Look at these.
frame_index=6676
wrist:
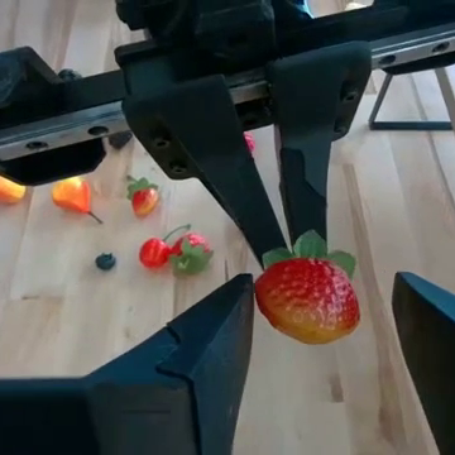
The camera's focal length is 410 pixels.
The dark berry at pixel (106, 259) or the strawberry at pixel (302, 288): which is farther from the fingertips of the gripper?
The dark berry.
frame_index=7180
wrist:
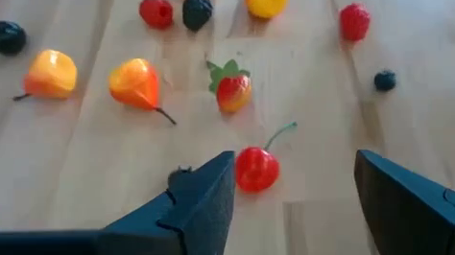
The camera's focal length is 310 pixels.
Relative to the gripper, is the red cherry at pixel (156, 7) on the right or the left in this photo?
Left.
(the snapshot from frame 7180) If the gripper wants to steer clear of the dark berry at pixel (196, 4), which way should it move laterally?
Right.
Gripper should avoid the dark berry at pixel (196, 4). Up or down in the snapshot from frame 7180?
Down.
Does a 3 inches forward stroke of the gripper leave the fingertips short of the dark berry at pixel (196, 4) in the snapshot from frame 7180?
Yes.
